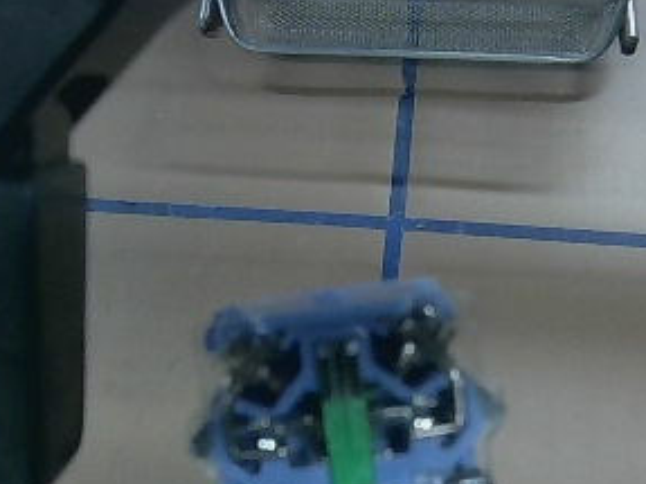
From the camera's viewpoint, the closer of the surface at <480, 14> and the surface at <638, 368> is the surface at <638, 368>.
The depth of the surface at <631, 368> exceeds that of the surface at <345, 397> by 43.6 centimetres.
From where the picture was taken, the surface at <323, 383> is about 12.2 centimetres away.
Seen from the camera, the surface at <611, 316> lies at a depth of 57.7 centimetres.
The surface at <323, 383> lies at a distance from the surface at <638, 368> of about 46.9 centimetres.
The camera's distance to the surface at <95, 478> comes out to 52.2 centimetres.
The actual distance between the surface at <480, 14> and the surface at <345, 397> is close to 61.6 centimetres.
